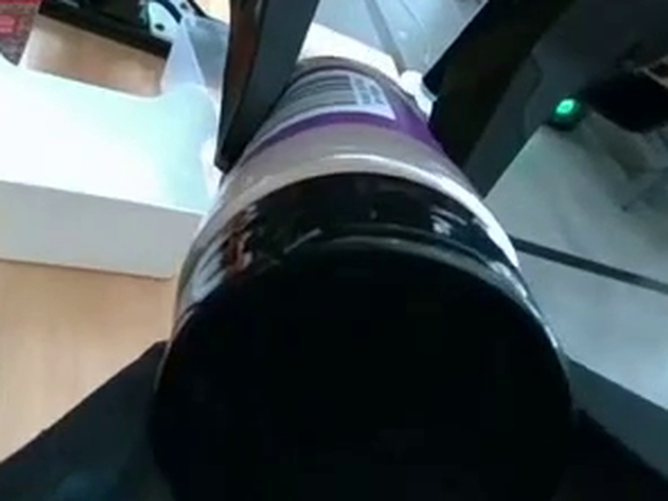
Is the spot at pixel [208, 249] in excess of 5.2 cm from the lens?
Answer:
Yes
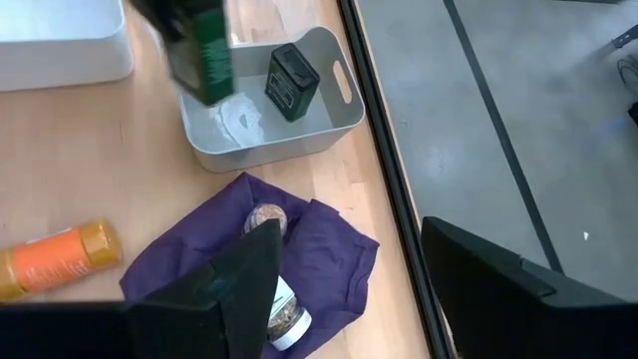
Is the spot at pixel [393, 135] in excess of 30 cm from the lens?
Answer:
Yes
